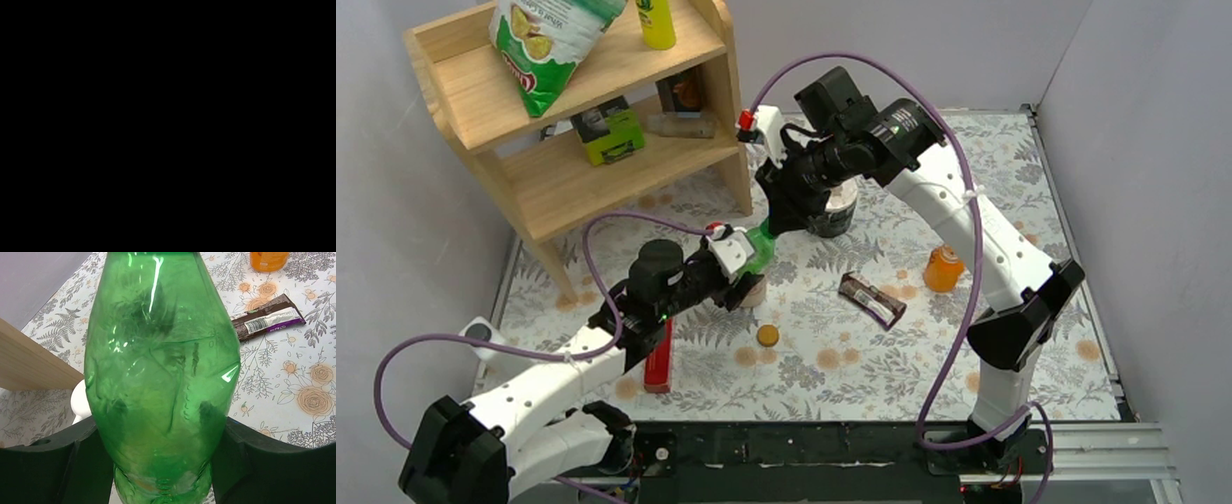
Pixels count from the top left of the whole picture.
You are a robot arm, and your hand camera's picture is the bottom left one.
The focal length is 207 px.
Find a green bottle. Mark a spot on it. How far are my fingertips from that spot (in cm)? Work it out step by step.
Where the fingertips would meet: at (162, 404), depth ≈ 14.9 cm
Green bottle: at (163, 357), depth ≈ 6.2 cm
Ahead = object depth - fingertip depth = 6.2 - 14.9 = -8.7 cm
Right of the fingertips ≈ 0.1 cm
Down from the fingertips ≈ -2.5 cm
Straight-line distance = √(ahead² + right² + down²) = √((-8.7)² + 0.1² + (-2.5)²) = 9.1 cm
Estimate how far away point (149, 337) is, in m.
0.06
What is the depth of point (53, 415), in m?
0.37
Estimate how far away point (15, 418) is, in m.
0.39
